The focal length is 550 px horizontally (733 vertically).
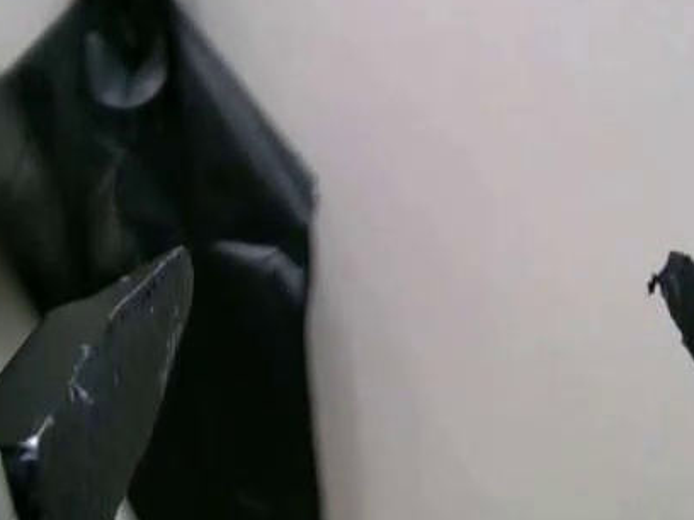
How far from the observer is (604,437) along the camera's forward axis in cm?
35.2

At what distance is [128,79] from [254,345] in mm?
154

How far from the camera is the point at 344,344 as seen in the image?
0.373 metres

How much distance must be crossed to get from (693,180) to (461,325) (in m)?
0.160

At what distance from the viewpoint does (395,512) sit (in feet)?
1.219

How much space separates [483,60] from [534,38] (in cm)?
3.3

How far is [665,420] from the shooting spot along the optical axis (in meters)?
0.346

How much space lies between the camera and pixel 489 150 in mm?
352

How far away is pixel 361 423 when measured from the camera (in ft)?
1.224

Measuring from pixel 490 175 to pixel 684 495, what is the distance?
0.200 meters

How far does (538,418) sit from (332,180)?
0.586 feet

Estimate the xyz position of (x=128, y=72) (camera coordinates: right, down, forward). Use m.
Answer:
(-0.137, -0.089, 0.350)

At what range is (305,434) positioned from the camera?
11.73 inches

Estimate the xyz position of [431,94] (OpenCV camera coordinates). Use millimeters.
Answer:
(55, -80, 355)

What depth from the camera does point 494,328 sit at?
1.171 feet

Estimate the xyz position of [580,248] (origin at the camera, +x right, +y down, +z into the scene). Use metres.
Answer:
(0.150, -0.005, 0.348)

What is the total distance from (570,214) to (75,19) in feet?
1.070

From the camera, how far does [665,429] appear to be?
34.7 cm
